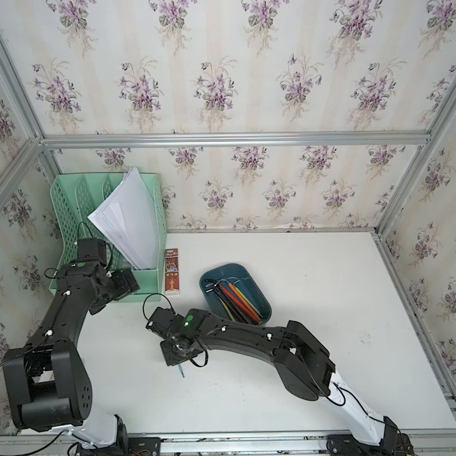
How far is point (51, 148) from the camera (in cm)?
97.7
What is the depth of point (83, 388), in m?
0.48
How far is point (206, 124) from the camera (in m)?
0.96
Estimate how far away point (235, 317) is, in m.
0.98
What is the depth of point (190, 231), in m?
1.27
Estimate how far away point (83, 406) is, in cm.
47.2
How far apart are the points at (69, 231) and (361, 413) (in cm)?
101.8
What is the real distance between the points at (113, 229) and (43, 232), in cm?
27.6
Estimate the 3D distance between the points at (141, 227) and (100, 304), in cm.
28.0
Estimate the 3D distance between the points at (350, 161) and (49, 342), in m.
1.03
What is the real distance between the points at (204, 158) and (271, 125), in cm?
24.0
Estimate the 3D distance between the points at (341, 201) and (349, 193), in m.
0.05
